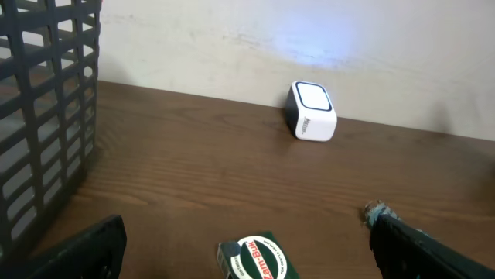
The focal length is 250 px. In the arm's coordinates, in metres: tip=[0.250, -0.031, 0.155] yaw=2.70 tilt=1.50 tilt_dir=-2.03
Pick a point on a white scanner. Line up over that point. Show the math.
White scanner: at (312, 122)
Going straight down, the gripper lands: below the image
Offset right in the image ≈ 0.154 m
Offset up in the image ≈ 0.381 m
Image right, in the arm's axes = (cos(yaw), sin(yaw)) = (cos(2.70), sin(2.70)) = (-0.904, 0.427)
Image up, in the arm's axes = (-sin(yaw), cos(yaw)) = (-0.427, -0.904)
Move = offset right · image right + offset up · image up = 0.154 · (-0.904, 0.427) + 0.381 · (-0.427, -0.904) = (-0.302, -0.279) m
New position = tip + move = (0.250, -0.031) + (-0.302, -0.279) = (-0.052, -0.310) m
Length of the move = √((-0.302)² + (-0.279)²) = 0.411 m
Lined up already (within 0.02 m)? 0.411 ≥ 0.02, so no
